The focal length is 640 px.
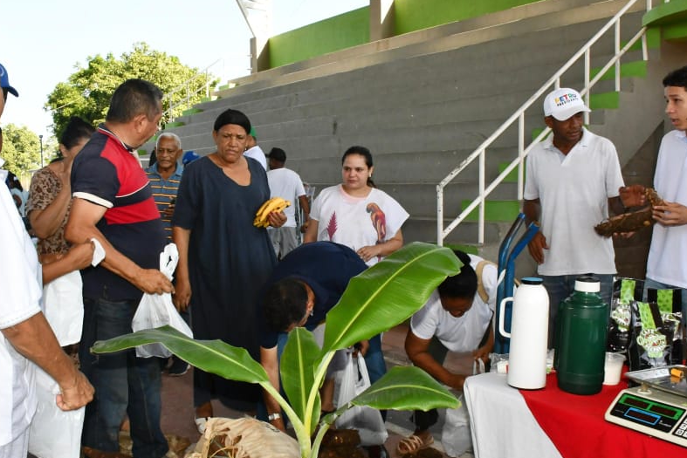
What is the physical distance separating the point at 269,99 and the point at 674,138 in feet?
32.5

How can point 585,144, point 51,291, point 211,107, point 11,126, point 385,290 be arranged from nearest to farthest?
point 385,290 → point 51,291 → point 585,144 → point 211,107 → point 11,126

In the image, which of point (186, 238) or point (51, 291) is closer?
point (51, 291)

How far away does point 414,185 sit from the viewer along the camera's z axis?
278 inches

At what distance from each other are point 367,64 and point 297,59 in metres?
4.55

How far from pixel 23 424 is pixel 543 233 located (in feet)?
9.85

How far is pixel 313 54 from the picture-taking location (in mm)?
16138

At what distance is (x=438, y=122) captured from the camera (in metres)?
8.20

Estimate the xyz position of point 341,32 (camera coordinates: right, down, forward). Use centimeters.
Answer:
(-5, -463, 1530)

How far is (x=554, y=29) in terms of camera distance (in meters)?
8.26

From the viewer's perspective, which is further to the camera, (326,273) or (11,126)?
(11,126)

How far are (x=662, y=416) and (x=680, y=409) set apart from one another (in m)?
0.05

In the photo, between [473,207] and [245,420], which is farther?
[473,207]

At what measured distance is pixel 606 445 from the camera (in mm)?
1679

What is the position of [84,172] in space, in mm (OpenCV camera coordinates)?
(-1014, -222, 2467)

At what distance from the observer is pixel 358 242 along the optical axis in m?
4.09

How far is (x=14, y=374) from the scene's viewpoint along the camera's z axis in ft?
5.12

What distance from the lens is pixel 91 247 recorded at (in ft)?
7.87

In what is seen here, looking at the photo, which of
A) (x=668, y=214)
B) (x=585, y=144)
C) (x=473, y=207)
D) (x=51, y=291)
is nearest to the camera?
(x=51, y=291)

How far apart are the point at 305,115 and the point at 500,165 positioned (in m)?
5.35

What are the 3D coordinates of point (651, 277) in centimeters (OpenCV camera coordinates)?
(152, 24, 322)

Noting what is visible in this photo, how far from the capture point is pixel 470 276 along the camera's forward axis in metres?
2.92

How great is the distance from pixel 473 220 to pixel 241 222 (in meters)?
3.12
